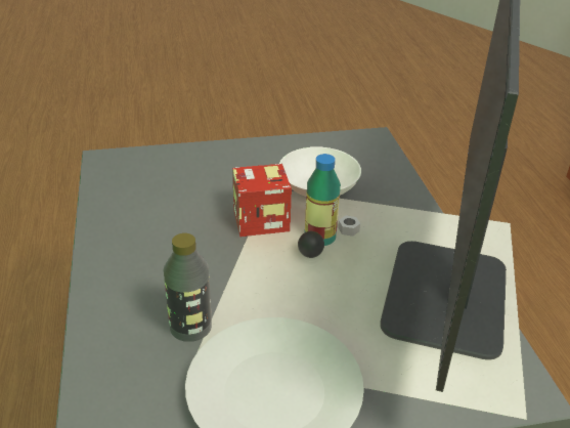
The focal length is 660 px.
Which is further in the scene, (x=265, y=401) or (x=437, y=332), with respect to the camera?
(x=437, y=332)

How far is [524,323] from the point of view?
6.567 ft

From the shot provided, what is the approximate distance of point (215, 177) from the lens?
48.92 inches

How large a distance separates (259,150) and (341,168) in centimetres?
18.2

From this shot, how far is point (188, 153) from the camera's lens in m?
1.312

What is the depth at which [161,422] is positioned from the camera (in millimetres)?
806

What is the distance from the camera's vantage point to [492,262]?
1047 mm

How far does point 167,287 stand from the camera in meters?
0.866

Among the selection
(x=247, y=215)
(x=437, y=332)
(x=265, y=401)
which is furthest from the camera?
(x=247, y=215)

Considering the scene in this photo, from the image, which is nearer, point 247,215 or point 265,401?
point 265,401

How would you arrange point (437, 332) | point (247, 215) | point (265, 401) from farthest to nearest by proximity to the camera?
point (247, 215)
point (437, 332)
point (265, 401)

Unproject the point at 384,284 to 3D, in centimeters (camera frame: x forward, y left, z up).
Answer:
(101.5, -15.2, -10.8)

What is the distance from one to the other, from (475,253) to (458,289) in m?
0.054

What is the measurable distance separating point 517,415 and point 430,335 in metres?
0.151

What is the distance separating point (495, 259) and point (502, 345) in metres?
0.185

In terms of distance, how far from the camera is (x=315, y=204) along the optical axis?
103.9 cm

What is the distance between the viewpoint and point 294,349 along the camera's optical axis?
0.895 metres

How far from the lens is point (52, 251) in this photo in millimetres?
2217

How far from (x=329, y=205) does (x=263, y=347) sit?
260 millimetres

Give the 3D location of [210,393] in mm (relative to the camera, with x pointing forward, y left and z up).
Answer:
(829, 94, -225)

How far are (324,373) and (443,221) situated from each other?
410mm

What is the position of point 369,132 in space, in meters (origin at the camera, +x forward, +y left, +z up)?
(1.395, -0.180, 0.172)
